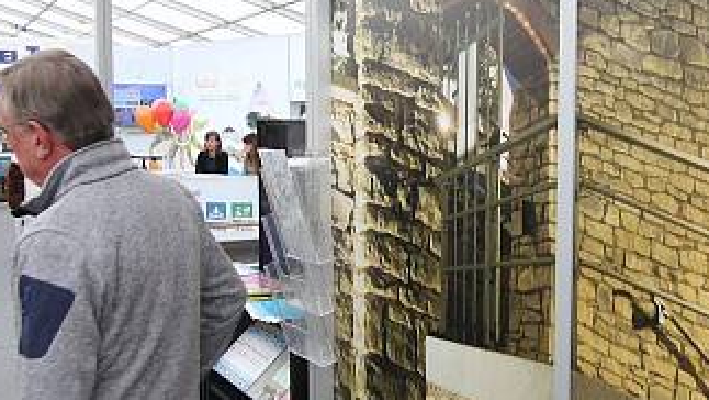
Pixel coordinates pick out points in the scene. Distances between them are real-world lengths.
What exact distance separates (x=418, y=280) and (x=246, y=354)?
137 centimetres

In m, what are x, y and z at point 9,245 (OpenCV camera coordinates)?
(-4.39, 0.58, 12.05)

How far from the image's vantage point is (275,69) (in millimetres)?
15794

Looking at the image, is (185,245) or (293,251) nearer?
(185,245)

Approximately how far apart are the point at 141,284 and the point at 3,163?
59.6 feet

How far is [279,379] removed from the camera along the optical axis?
287 centimetres

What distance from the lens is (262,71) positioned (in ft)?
52.5

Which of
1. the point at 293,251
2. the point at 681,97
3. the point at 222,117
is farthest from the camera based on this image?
the point at 222,117

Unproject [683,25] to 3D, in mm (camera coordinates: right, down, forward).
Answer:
(428, -226, 1201)

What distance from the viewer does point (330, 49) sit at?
223cm

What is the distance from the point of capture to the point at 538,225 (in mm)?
1508

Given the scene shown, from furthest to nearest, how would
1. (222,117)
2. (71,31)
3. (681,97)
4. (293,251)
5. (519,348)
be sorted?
(71,31), (222,117), (293,251), (519,348), (681,97)

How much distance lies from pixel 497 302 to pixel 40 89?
914 millimetres

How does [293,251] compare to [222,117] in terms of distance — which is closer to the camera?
[293,251]

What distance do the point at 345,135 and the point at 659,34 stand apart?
999 millimetres

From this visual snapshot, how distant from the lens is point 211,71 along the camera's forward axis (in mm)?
16737

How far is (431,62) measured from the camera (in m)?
1.79

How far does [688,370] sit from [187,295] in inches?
36.7

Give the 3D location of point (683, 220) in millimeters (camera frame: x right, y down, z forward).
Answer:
(437, 28, 1216)

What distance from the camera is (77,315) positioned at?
158 centimetres

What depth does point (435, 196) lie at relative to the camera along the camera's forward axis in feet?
5.85

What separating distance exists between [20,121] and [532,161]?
941 millimetres

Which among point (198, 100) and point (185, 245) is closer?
point (185, 245)
